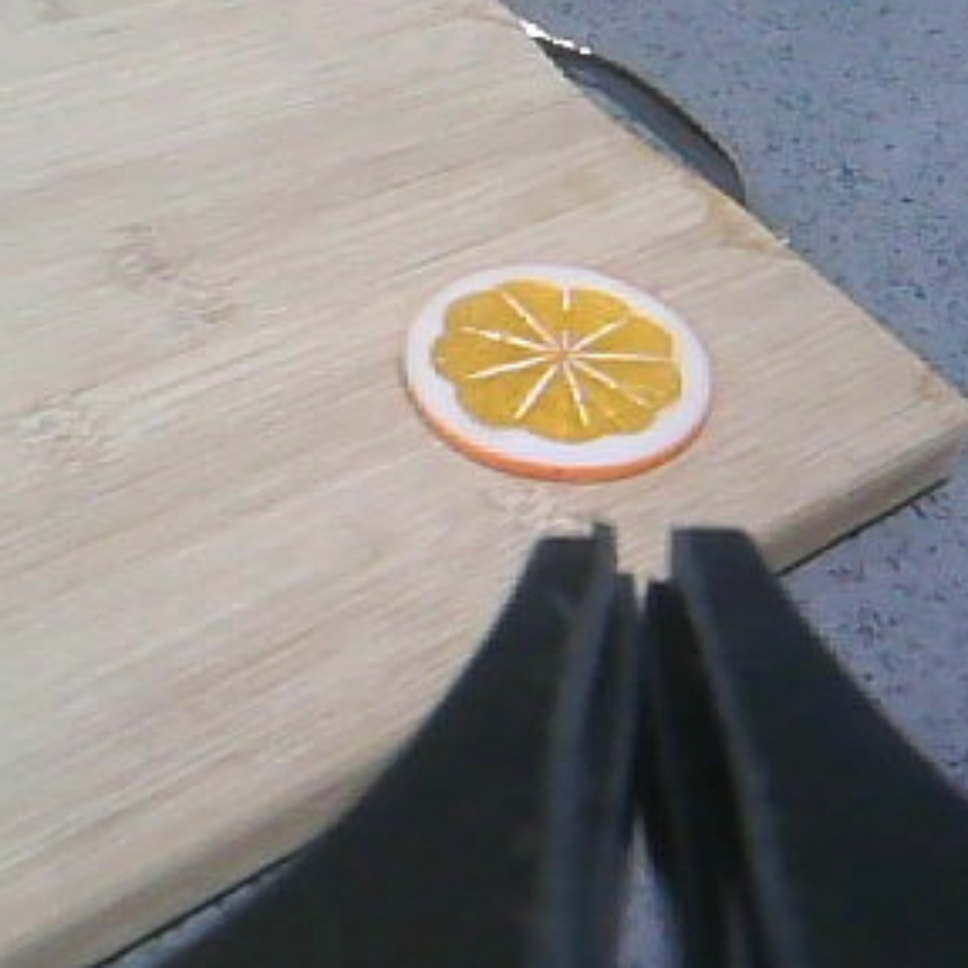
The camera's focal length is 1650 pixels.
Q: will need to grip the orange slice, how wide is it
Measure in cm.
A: 5.7 cm.
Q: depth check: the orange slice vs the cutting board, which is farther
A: The orange slice.
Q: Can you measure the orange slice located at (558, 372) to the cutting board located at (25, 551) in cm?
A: 9.6 cm.
